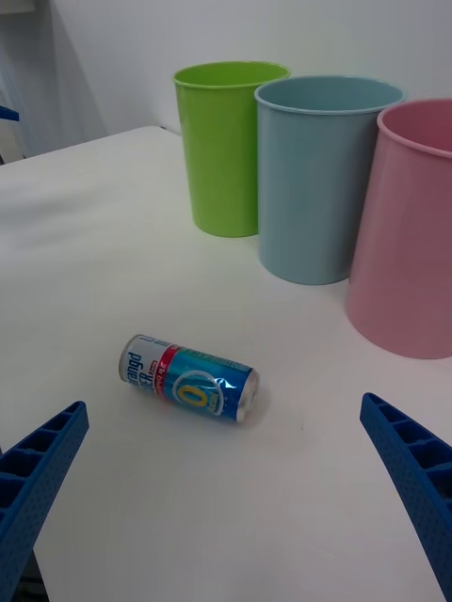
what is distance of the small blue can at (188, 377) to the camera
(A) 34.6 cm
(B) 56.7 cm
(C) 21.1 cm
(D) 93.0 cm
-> A
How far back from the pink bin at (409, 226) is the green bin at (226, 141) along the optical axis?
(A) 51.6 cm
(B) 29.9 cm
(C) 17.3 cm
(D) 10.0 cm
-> C
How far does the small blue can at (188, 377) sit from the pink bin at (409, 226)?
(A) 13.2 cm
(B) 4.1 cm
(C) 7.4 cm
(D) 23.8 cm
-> D
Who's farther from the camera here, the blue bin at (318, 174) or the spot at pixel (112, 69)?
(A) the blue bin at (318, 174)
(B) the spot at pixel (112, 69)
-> B
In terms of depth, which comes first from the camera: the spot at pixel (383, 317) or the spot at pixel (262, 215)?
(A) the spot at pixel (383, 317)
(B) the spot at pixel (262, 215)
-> A
